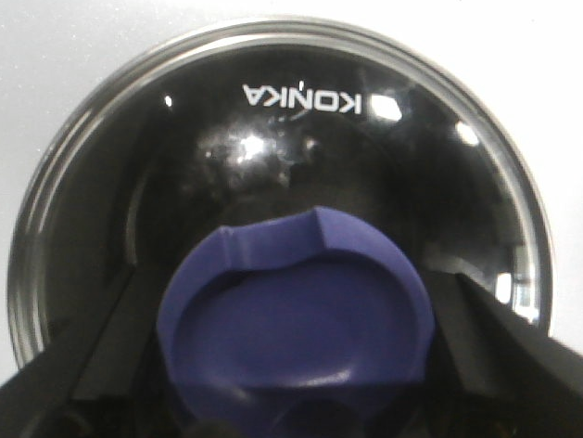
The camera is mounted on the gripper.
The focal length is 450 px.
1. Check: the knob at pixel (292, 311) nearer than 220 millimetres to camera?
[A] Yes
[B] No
A
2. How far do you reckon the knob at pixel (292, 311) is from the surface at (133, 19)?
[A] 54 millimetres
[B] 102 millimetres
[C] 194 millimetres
C
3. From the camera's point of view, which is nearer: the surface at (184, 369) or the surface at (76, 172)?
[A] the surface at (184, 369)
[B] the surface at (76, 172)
A
